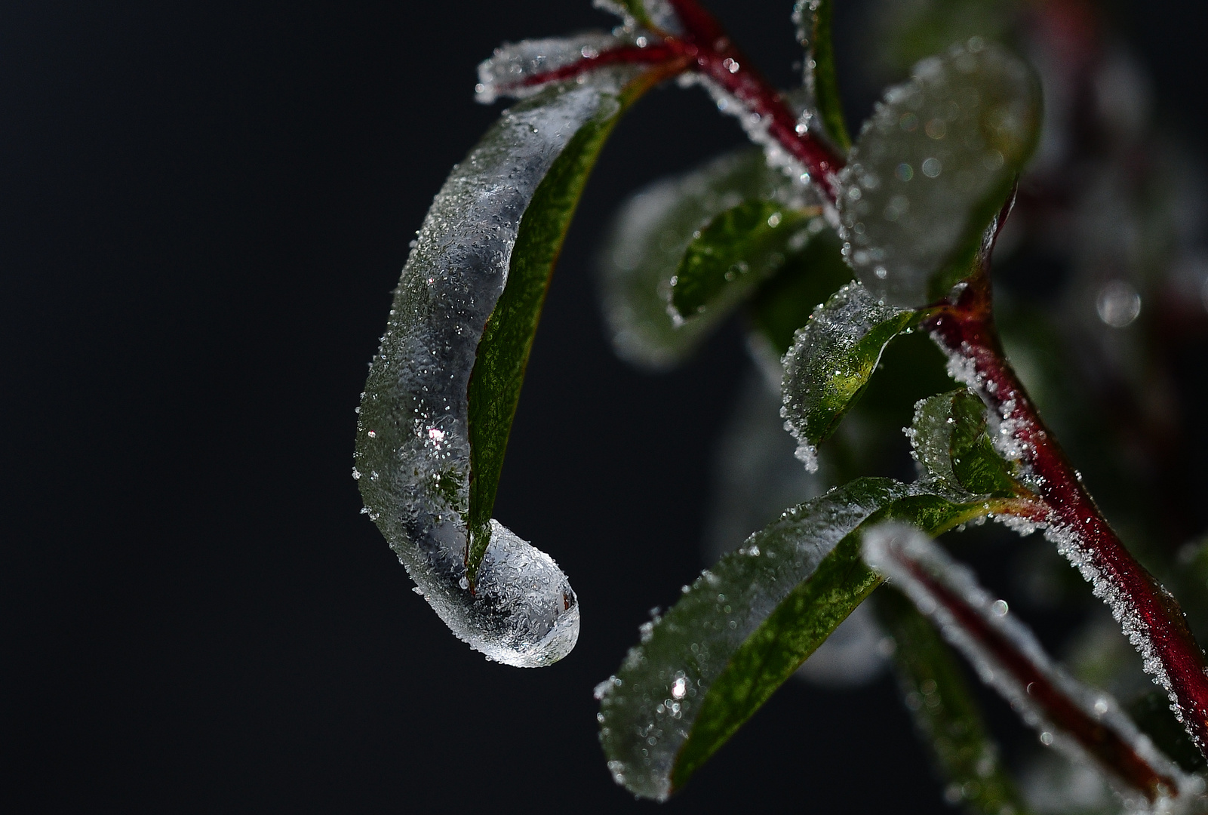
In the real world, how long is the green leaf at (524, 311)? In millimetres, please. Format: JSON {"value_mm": 22}
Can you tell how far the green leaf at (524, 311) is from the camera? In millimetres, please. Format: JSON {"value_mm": 71}
